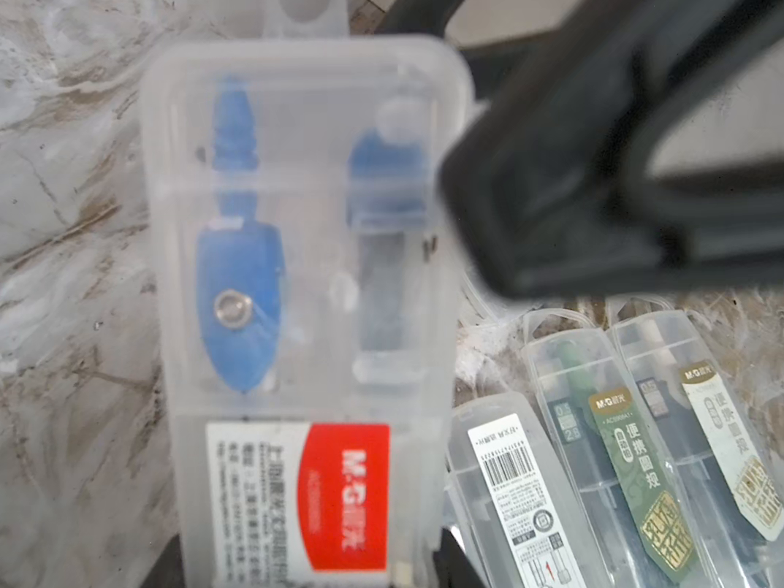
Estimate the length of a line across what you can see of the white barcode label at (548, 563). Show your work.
Real size ~ 2.3 cm
Edges: (521, 575), (573, 554)
Size in the image = sqrt((573 - 521)**2 + (575 - 554)**2) = 56 px
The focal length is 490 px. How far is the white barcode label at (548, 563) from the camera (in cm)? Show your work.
Distance = focal length * real size / size in the image = 490 * 2.3 / 56 = 20.1 cm
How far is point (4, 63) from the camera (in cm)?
24.5
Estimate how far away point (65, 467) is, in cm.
19.1
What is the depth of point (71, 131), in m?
0.238
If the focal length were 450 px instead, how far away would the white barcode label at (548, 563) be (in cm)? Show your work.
Distance = focal length * real size / size in the image = 450 * 2.3 / 56 = 18.5 cm
